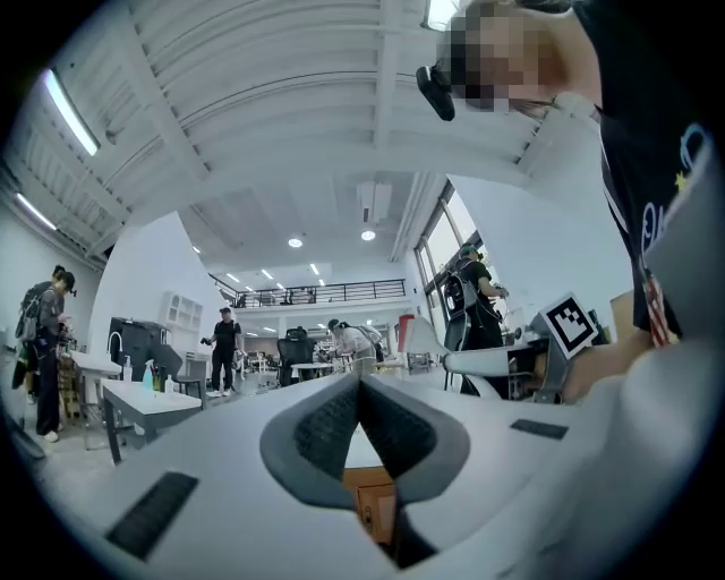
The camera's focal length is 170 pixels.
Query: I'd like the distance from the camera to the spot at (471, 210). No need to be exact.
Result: 2.7 m
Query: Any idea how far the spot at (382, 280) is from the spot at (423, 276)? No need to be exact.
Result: 1.8 m
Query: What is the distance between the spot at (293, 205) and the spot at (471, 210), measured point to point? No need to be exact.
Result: 5.3 m
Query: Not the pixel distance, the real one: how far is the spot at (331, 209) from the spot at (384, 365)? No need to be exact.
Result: 5.7 m
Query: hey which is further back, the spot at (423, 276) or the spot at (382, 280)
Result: the spot at (382, 280)
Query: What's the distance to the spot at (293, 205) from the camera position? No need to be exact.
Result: 5.4 m
